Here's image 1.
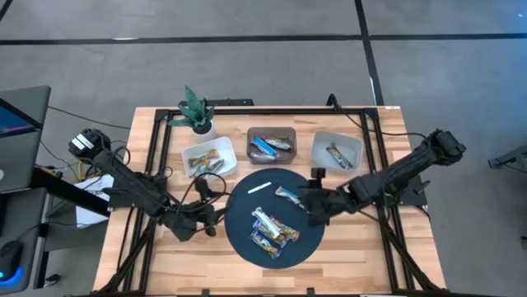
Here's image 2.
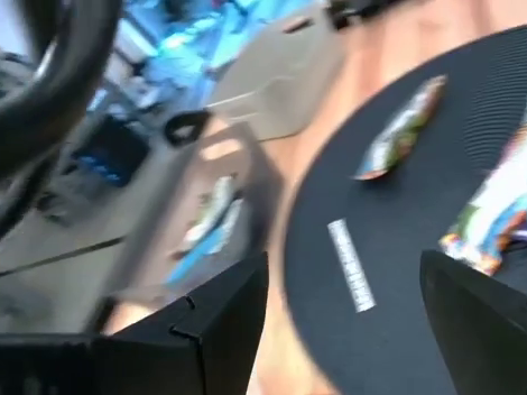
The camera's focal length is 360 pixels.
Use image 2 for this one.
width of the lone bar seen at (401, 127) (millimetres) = 31
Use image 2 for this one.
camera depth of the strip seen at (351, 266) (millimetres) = 305
